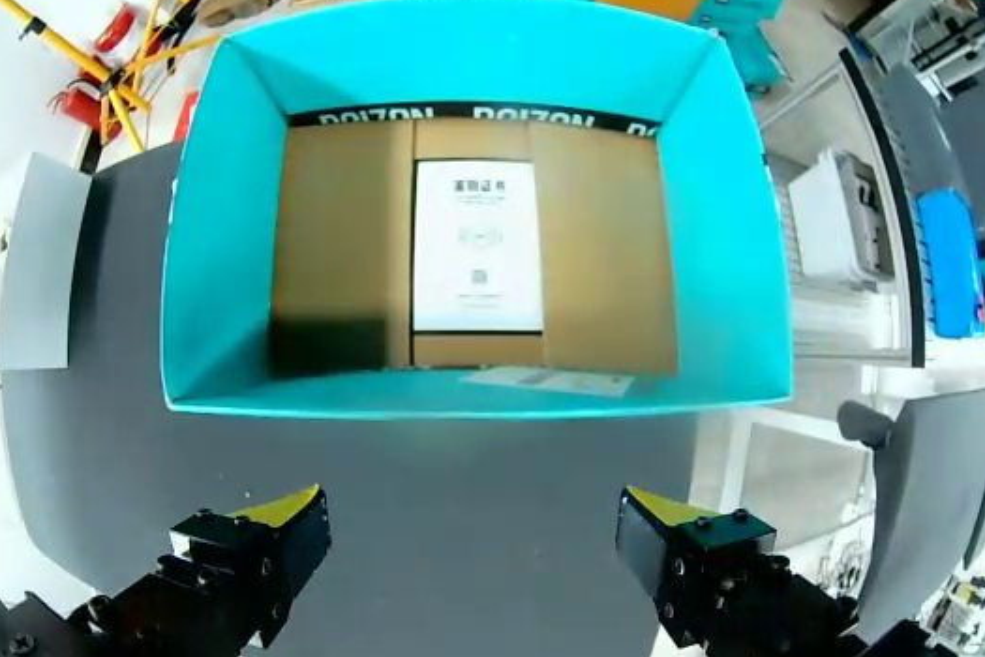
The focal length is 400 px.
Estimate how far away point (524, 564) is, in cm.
35.4
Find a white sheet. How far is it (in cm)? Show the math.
Pixel: (479, 248)
Endpoints: (413, 246), (539, 246)
Apparent span = 539 - 413 = 126 px
True span ≈ 11.4 cm
Depth = focal length * true span / apparent span = 400 * 11.4 / 126 = 36.2 cm
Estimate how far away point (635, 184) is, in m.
0.34
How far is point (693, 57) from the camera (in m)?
0.22
